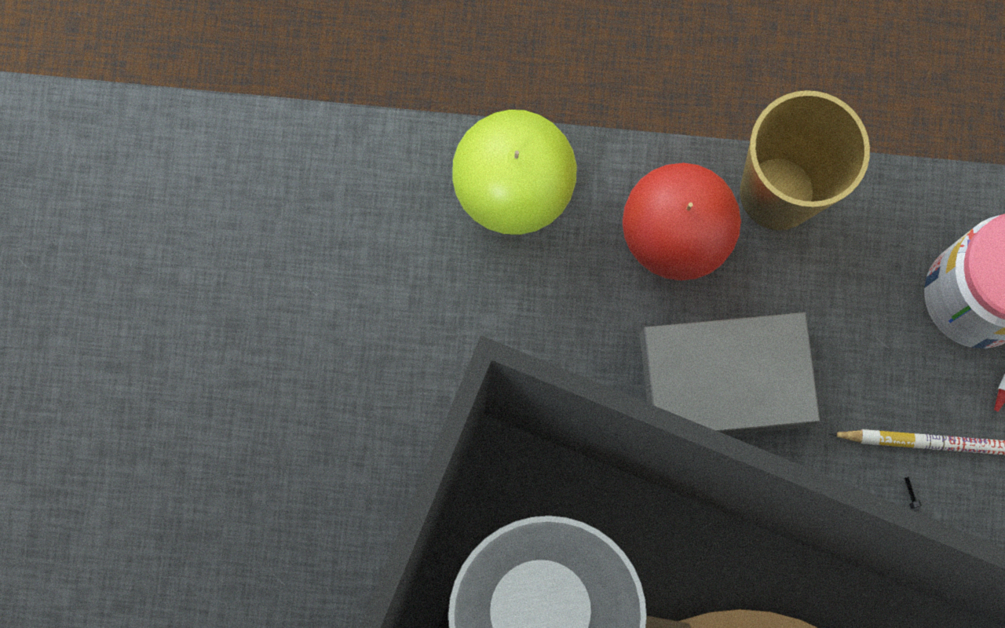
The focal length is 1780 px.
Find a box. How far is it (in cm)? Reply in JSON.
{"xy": [733, 373], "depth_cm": 108.2}
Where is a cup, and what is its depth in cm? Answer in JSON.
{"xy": [802, 158], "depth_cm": 112.1}
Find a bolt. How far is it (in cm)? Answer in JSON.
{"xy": [911, 494], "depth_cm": 109.5}
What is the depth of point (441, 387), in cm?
110.4
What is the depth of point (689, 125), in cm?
209.8
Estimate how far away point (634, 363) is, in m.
1.110
